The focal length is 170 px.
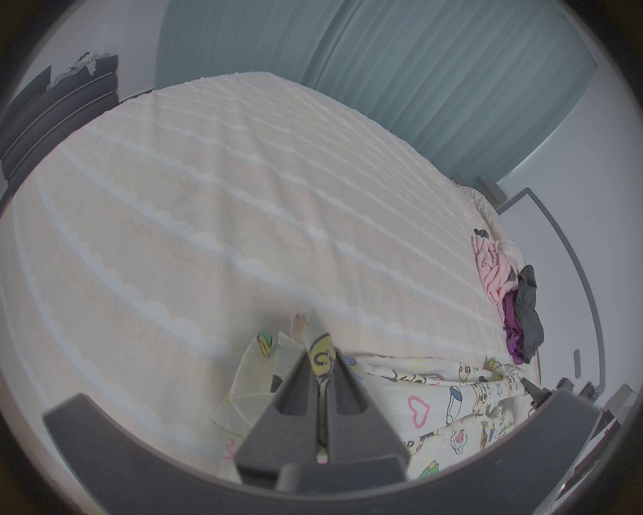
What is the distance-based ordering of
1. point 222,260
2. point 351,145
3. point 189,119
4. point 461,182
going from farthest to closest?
point 461,182 > point 351,145 > point 189,119 > point 222,260

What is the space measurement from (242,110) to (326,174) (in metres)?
0.276

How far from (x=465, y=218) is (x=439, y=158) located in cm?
83.2

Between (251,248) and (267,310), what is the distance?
0.063m

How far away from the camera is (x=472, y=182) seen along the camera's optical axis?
116.6 cm

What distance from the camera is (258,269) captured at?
158 millimetres

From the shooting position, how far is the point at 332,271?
0.628ft

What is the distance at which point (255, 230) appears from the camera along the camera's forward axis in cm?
17.6

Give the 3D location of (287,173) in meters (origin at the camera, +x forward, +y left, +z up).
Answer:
(0.246, 0.050, 0.128)

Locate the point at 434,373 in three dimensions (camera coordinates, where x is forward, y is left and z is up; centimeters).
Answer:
(17.1, -14.6, -14.8)

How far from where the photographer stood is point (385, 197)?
0.339 m

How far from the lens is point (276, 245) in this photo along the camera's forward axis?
17.9 cm

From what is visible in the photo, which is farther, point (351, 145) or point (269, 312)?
point (351, 145)

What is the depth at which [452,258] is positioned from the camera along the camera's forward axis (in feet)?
1.158

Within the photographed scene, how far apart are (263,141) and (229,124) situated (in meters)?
0.087

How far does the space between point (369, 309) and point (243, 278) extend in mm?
135

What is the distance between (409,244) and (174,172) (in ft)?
1.228

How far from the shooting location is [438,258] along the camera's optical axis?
0.318m

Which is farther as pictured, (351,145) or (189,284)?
(351,145)

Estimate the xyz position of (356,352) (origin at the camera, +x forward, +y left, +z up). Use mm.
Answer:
(155, -35, -93)

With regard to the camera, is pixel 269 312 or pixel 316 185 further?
pixel 316 185

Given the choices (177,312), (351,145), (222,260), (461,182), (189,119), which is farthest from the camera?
(461,182)

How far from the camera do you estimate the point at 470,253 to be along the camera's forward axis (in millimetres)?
439
